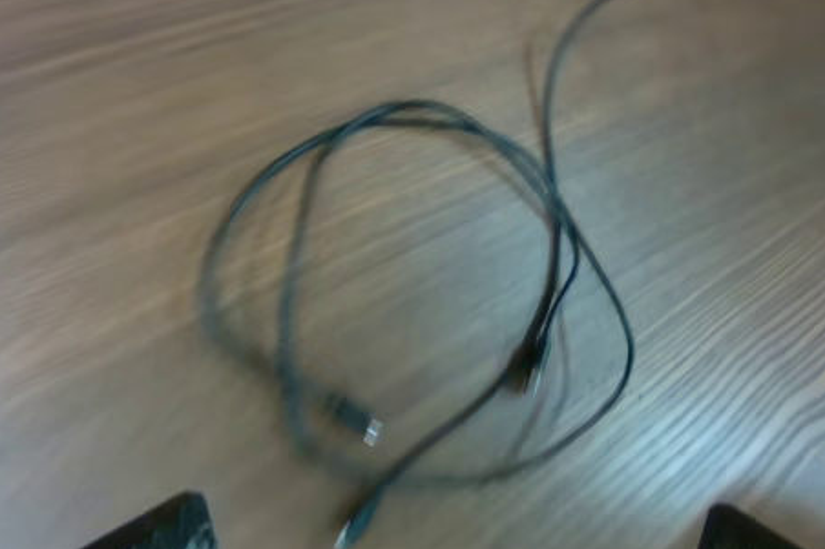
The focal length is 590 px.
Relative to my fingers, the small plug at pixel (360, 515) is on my left.
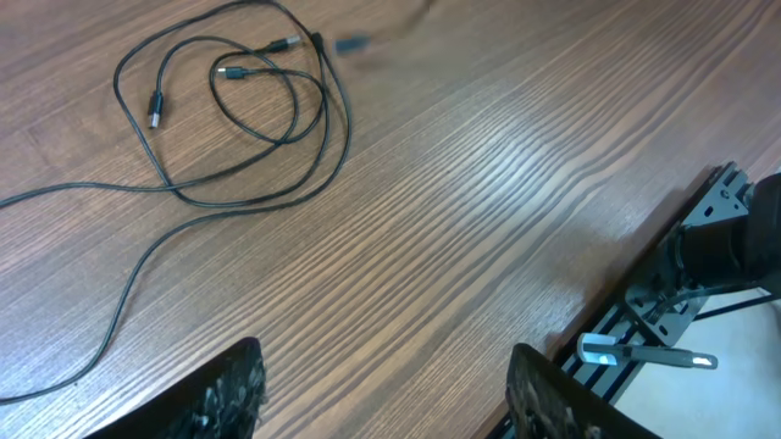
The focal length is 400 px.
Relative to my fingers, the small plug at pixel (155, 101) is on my left.
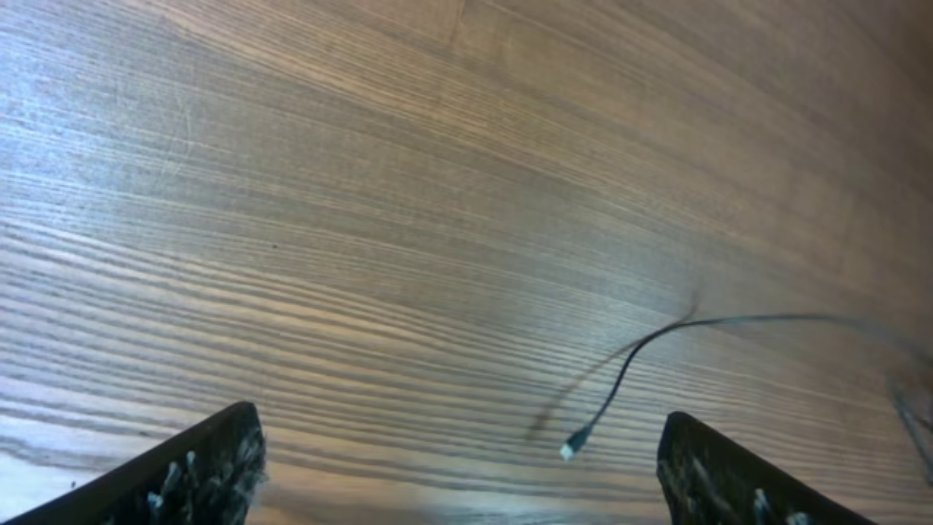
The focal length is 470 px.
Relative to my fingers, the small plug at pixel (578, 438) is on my right.
